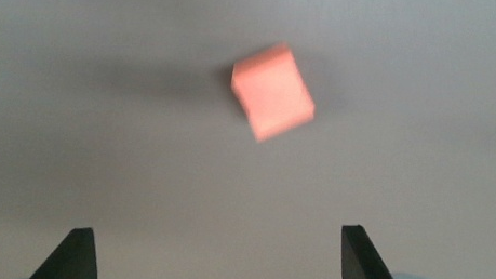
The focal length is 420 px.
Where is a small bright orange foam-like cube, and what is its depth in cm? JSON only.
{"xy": [269, 88], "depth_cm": 39.0}
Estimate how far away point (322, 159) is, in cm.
45.2
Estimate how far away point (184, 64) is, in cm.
42.9
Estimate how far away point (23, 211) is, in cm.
46.9
